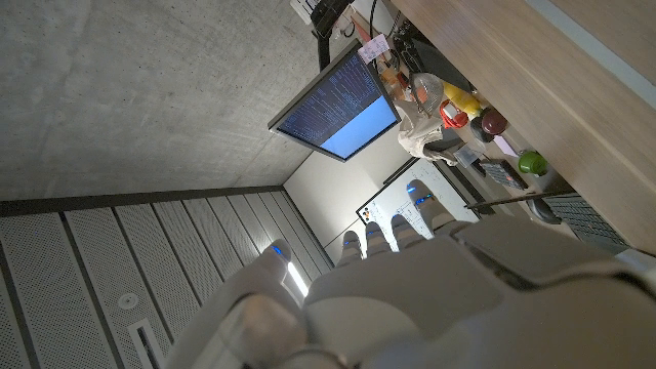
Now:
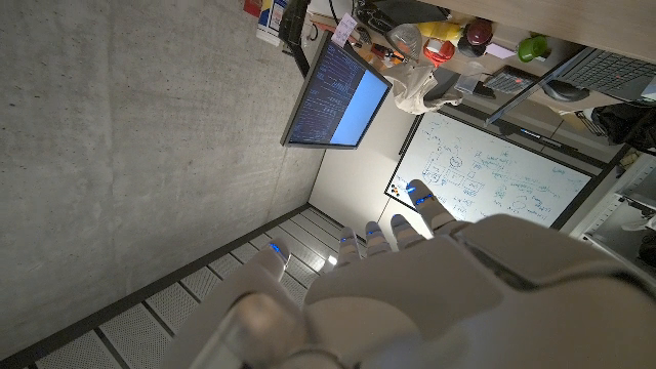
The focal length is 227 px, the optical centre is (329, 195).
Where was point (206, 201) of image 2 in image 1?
[175, 140]
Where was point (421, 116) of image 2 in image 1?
[417, 159]
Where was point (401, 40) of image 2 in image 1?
[423, 88]
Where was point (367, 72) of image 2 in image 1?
[382, 97]
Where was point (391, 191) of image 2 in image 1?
[362, 213]
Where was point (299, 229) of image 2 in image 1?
[263, 207]
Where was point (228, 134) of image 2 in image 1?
[223, 84]
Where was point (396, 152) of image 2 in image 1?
[381, 180]
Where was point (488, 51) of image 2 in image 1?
[494, 140]
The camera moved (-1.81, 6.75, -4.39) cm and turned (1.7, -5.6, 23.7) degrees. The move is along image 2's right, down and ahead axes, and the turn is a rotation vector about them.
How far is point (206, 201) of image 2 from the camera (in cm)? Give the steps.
Match in image 1: (175, 140)
Lens distortion: small
Corrected for the turn = (175, 140) rotated by (-1.7, 5.6, -23.7) degrees = (198, 208)
Shift in x = 198 - 206 = -8 px, too small to triangulate
Depth ~ 146.6 cm
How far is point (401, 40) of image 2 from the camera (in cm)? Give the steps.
Match in image 1: (423, 88)
Lens distortion: small, but non-square pixels can throw off triangulation
Depth ~ 69.6 cm
